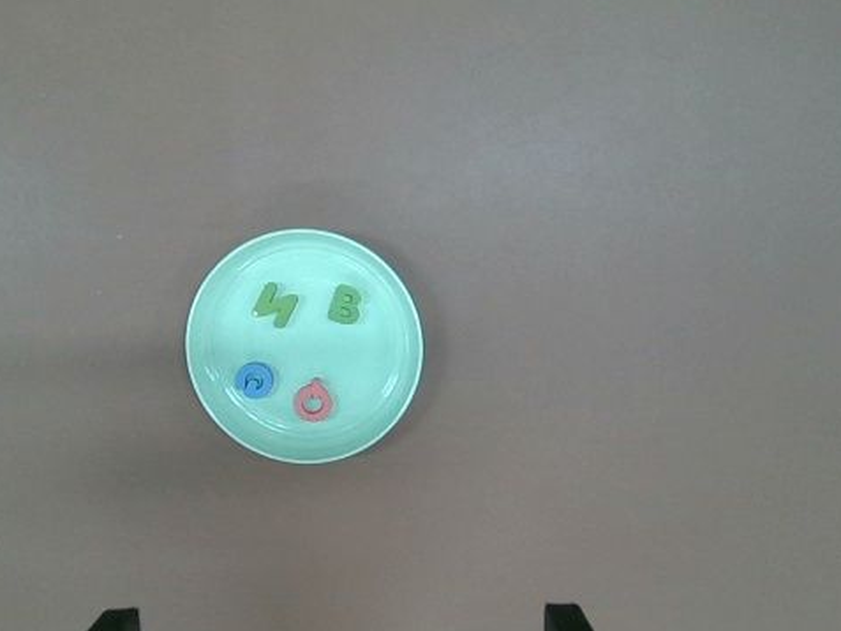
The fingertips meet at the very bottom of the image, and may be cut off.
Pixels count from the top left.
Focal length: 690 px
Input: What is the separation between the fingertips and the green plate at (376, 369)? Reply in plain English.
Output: Distance from the fingertips to the green plate at (376, 369): 43.2cm.
